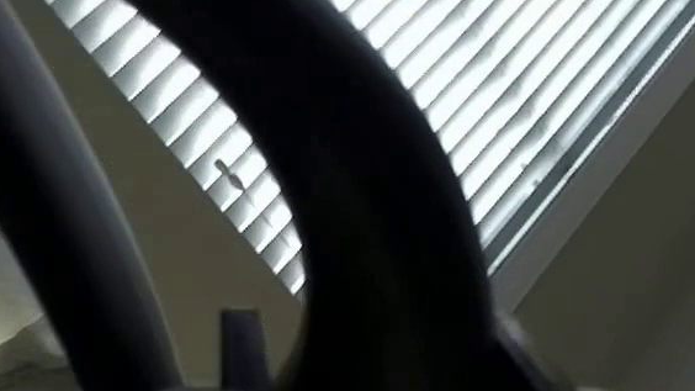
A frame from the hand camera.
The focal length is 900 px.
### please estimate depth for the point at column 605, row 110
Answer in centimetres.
194.7

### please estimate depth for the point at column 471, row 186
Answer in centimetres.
173.0

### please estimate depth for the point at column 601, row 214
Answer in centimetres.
188.2

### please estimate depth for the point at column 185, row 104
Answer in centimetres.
138.8

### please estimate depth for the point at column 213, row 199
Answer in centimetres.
136.7

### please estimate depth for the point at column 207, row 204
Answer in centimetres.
135.1

